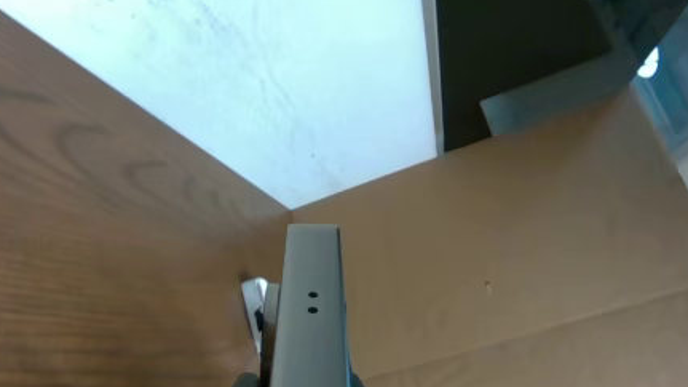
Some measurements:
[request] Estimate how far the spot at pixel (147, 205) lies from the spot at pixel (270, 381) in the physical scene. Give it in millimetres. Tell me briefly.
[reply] ~529 mm
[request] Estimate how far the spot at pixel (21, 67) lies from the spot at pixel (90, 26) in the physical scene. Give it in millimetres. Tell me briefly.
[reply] ~82 mm
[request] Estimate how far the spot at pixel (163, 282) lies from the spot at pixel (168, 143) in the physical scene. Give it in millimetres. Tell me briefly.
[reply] ~219 mm
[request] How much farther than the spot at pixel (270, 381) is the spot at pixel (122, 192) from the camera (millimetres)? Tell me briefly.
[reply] Around 440 mm deeper.
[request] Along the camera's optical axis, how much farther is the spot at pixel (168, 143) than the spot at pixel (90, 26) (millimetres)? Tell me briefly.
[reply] 201 mm, approximately.
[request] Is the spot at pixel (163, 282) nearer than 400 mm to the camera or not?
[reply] Nope
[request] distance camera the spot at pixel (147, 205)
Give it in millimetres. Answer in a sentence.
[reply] The depth is 565 mm.
